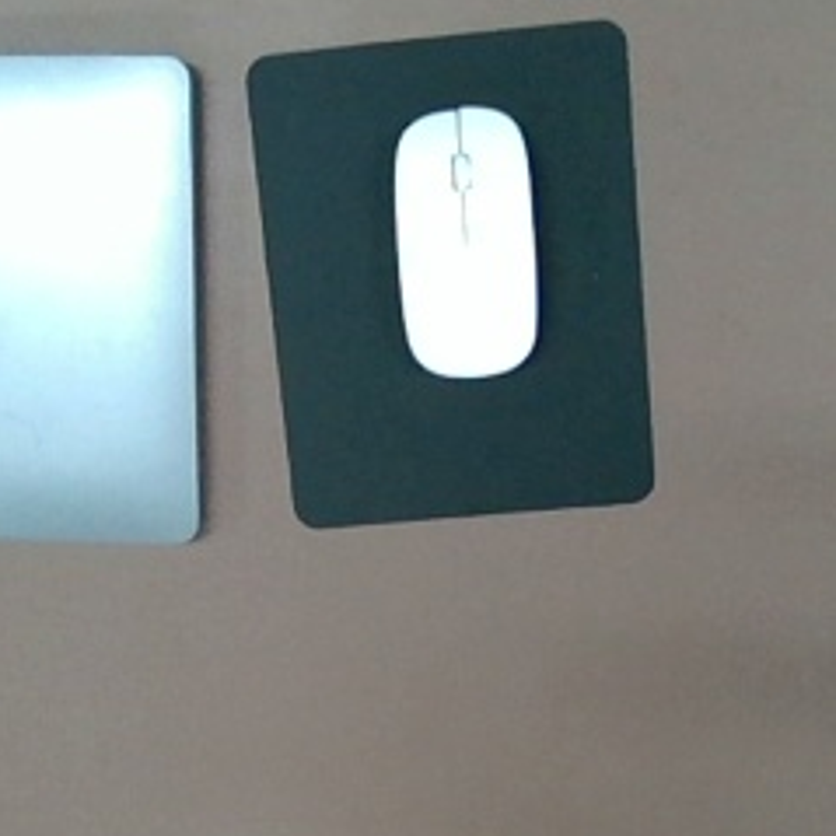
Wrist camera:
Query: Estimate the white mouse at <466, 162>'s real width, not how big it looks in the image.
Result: about 0.059 meters
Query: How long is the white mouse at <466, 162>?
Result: about 0.113 meters
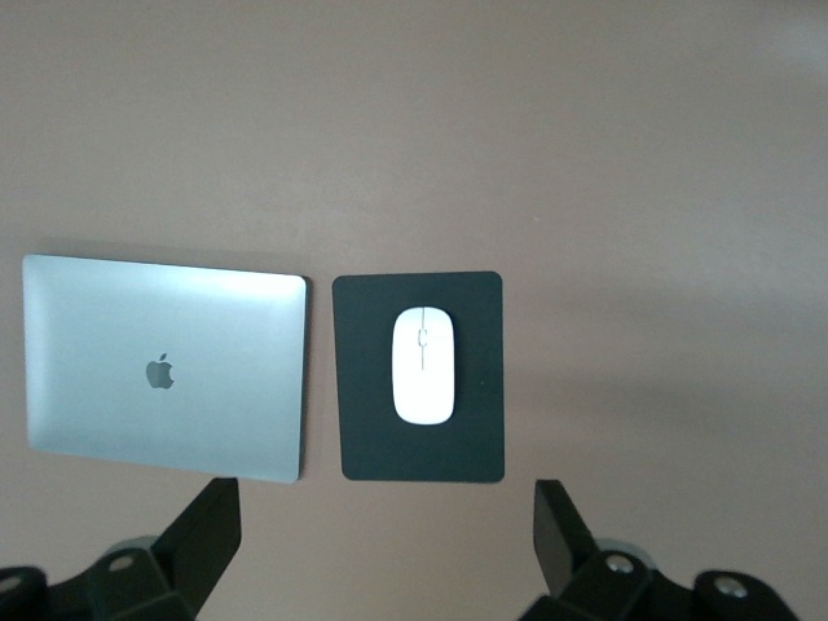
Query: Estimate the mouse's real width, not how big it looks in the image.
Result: about 0.058 meters
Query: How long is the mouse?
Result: about 0.114 meters
